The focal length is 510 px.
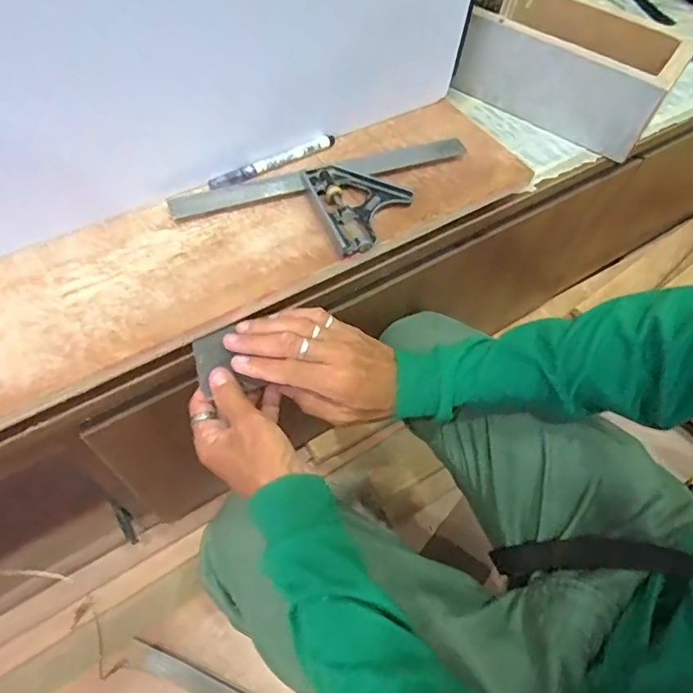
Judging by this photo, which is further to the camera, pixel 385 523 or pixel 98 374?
pixel 385 523

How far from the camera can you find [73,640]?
0.660 m

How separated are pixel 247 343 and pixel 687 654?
1.193 feet

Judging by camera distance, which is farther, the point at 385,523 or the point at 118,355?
the point at 385,523

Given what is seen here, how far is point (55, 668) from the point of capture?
0.650m

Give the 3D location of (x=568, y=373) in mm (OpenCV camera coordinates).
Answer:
(178, 21, 411)

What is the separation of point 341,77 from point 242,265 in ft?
0.947

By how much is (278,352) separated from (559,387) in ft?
0.757

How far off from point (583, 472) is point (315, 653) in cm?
28.6

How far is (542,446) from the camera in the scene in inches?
19.26

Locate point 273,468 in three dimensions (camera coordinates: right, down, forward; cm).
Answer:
(-5.2, 8.7, 36.7)

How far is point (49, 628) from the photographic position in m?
0.658

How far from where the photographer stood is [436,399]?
17.80 inches

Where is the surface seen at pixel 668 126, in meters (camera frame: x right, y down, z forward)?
(0.415, -0.284, 0.662)

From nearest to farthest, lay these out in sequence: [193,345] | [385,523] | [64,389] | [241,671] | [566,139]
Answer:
[64,389]
[193,345]
[241,671]
[566,139]
[385,523]

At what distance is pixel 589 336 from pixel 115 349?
369 mm

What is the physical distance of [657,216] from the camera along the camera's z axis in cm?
107.8

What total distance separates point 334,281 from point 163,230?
0.159m

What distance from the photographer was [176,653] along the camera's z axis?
523 mm

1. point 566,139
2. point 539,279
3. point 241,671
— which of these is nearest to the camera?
point 241,671

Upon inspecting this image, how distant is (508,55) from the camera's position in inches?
23.82

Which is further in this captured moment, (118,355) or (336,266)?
(336,266)

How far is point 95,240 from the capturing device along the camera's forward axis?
446mm
